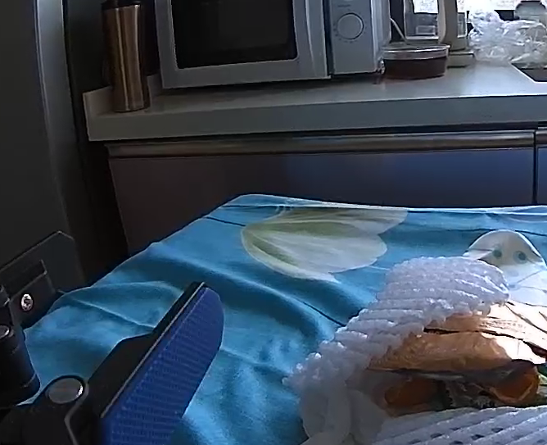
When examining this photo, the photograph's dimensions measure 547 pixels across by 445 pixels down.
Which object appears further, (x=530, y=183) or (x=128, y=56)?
(x=128, y=56)

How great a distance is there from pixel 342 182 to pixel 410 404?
1.773ft

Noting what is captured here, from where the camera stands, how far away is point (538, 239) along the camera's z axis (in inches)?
15.40

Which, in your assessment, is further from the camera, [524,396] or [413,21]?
[413,21]

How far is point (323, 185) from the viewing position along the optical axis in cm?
77.2

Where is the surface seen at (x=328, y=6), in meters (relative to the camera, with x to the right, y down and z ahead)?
(0.088, -0.392, 0.856)

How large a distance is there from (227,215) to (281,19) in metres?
0.472

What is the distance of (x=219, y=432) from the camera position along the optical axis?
267 mm

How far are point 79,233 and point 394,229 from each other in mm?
639

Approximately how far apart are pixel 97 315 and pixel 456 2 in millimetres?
943

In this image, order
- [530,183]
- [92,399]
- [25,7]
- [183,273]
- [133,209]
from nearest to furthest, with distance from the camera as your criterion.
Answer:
[92,399] < [183,273] < [530,183] < [25,7] < [133,209]

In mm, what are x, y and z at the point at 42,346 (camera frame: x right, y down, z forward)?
(-187, 100, 361)

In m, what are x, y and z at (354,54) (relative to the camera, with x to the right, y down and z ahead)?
(0.142, -0.309, 0.884)

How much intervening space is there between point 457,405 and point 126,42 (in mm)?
824

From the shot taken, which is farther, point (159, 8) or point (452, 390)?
point (159, 8)

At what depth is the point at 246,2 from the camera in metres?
0.896

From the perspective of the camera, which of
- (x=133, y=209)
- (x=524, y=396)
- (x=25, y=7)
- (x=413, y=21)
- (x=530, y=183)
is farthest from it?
(x=413, y=21)

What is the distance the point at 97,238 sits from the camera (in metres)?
0.937

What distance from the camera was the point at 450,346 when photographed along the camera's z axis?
0.207 meters

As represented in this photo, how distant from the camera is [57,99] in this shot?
815 mm

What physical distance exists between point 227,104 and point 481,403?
676 millimetres

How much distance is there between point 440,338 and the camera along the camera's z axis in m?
0.211

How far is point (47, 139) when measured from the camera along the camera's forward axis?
0.808m
